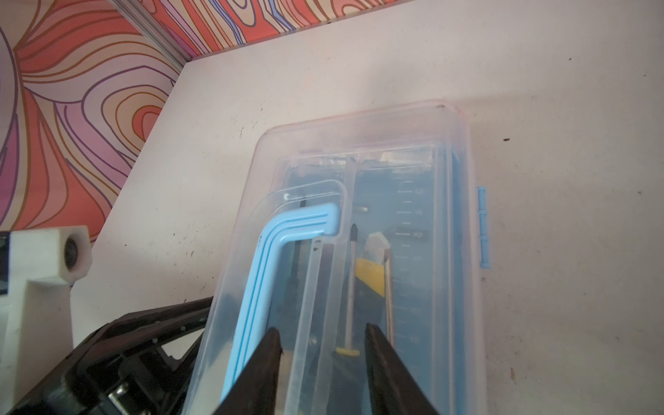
- I'd like the distance from the camera to the flat handle at (273, 258).
[a] 0.29m
[b] 0.20m
[c] 0.10m
[d] 0.14m
- d
- So how far away from us is point (270, 367) in this picture?
[a] 0.08m
[b] 0.12m
[c] 0.18m
- a
- Which sits closer to the camera, point (493, 49) or point (142, 68), in this frame?
[a] point (493, 49)
[b] point (142, 68)
- a
- Does point (172, 57) appear deeper in the image than point (584, 91)?
[a] Yes
[b] No
- a
